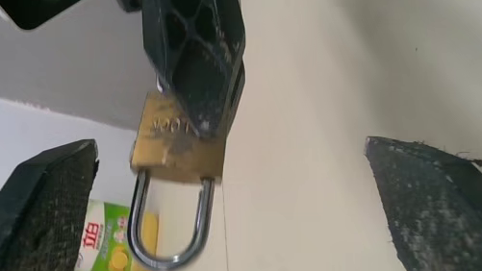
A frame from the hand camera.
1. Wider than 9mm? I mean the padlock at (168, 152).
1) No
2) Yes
2)
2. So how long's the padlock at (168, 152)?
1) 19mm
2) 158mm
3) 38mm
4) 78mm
3)
